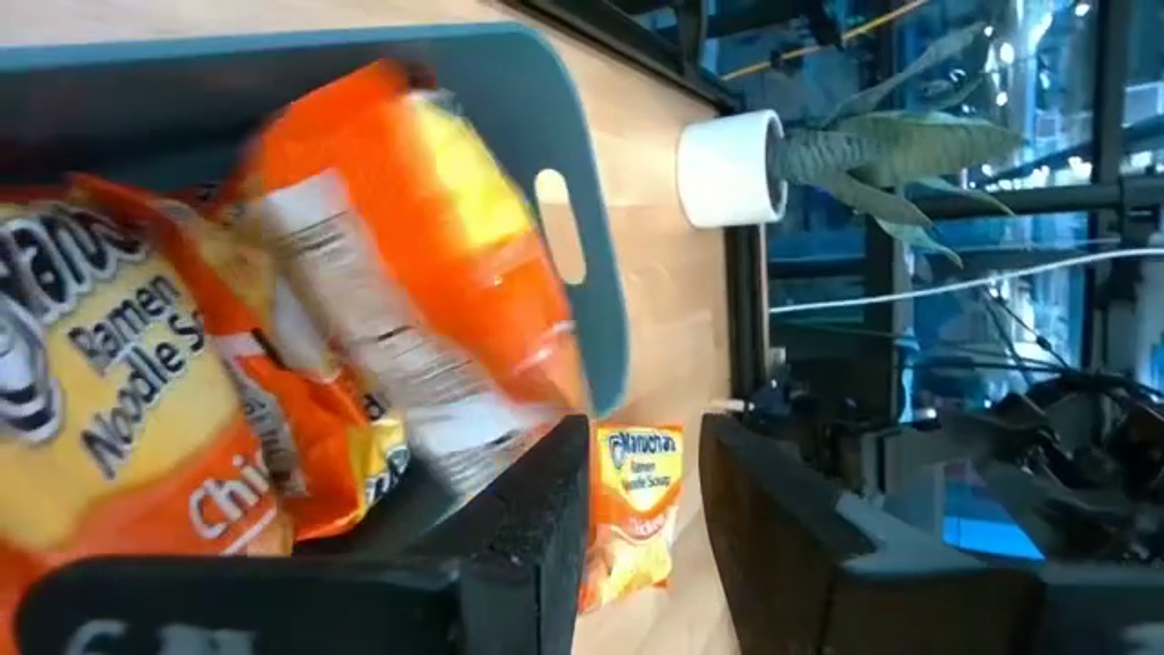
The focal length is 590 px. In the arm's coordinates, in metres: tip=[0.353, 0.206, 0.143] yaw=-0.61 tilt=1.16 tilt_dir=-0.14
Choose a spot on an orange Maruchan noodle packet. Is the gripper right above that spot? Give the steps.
Orange Maruchan noodle packet: at (637, 457)
Spot straight below the gripper: (187, 417)
Error right in the image ≈ 0.245 m
Error up in the image ≈ -0.038 m
Image right, in the arm's axes = (cos(yaw), sin(yaw)) = (cos(-0.61), sin(-0.61)) = (0.820, -0.573)
Image up, in the arm's axes = (-sin(yaw), cos(yaw)) = (0.573, 0.820)
Move = error right × image right + error up × image up = 0.245 × (0.820, -0.573) + (-0.038) × (0.573, 0.820) = (0.179, -0.172) m
Goal = tip + move = (0.353, 0.206) + (0.179, -0.172) = (0.532, 0.034) m
Length of the move = √(0.179² + (-0.172)²) = 0.248 m
Lined up (within 0.02 m)? 0.248 ≥ 0.02, so no
